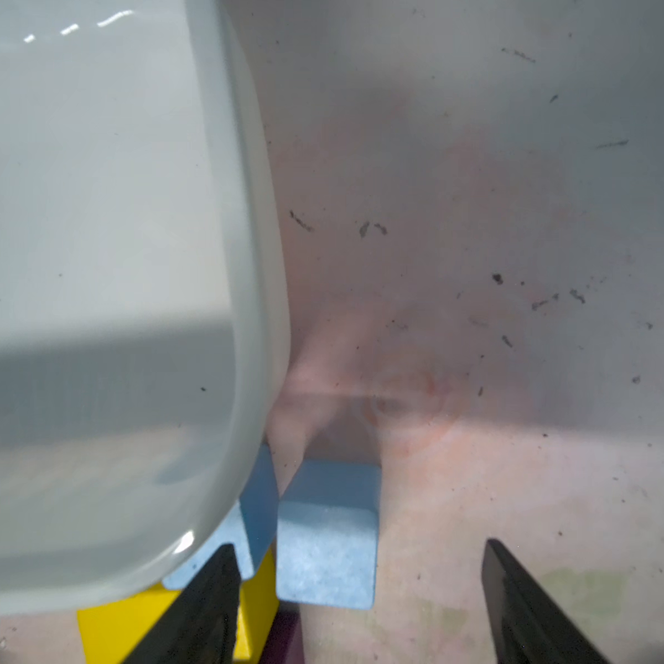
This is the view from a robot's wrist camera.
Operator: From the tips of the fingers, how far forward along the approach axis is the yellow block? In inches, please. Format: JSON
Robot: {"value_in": 0.3}
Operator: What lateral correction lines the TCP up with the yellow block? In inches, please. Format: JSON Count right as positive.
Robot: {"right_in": -3.0}
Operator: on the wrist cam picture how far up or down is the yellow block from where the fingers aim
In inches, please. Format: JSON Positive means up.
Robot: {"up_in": -1.6}
